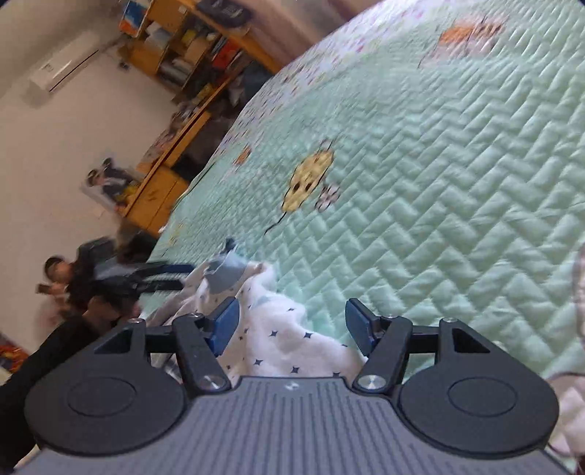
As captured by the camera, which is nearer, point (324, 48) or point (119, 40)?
point (324, 48)

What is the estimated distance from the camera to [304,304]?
196 millimetres

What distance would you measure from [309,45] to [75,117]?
2067 mm

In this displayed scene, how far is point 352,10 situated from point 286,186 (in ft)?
6.478

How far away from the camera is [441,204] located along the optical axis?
15.1cm

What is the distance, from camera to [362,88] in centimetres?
34.7

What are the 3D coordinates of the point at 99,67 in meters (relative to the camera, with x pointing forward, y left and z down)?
(1.760, 1.891, -1.660)

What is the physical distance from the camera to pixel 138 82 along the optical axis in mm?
2030

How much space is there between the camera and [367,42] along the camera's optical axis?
496 mm

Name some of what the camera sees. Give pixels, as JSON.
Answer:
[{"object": "person", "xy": [69, 277]}, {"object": "neckband", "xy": [226, 274]}]

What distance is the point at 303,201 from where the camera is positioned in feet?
0.940

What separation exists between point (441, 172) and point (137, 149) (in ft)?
8.063

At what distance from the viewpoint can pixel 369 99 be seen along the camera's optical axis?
30.7 cm

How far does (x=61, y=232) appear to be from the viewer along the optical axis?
60.37 inches

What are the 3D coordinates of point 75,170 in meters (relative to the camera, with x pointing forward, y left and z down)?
(1.634, 1.758, -0.541)

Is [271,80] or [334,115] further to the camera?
[271,80]

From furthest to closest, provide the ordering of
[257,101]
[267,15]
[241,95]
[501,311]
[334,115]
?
[241,95] → [267,15] → [257,101] → [334,115] → [501,311]

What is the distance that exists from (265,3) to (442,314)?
2320 mm
